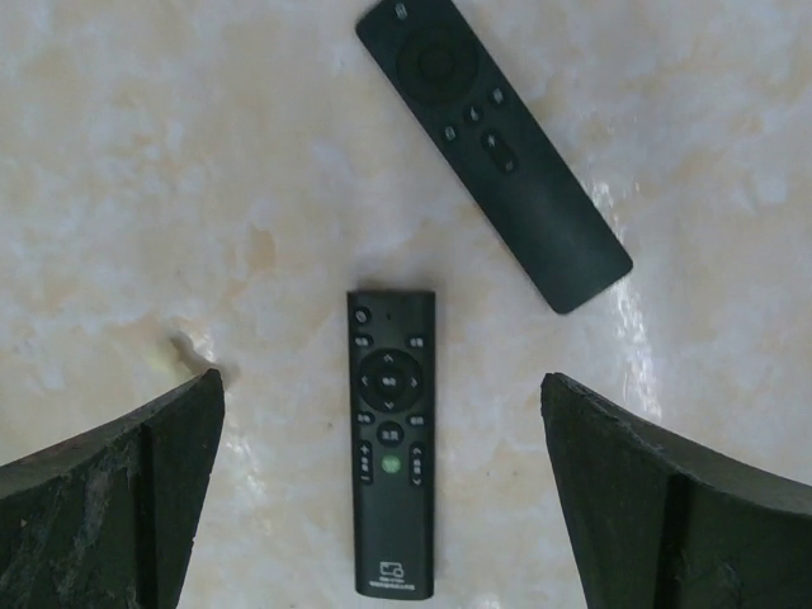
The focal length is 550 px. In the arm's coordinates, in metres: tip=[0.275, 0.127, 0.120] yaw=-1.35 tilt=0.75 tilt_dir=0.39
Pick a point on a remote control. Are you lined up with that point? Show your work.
Remote control: pixel (424, 45)
Spot straight below the gripper: (417, 327)
Gap right in the picture ≈ 0.003 m
Gap up in the picture ≈ 0.116 m
Picture right, in the arm's axes = (cos(yaw), sin(yaw)) = (cos(-1.35), sin(-1.35)) = (0.219, -0.976)
Picture up, in the arm's axes = (-sin(yaw), cos(yaw)) = (0.976, 0.219)
Move = gap right · picture right + gap up · picture up = 0.003 · (0.219, -0.976) + 0.116 · (0.976, 0.219) = (0.114, 0.022) m
New position = tip + move = (0.275, 0.127) + (0.114, 0.022) = (0.389, 0.149) m
Distance to move = √(0.114² + 0.022²) = 0.116 m
Lined up (within 0.02 m)? 0.116 ≥ 0.02, so no
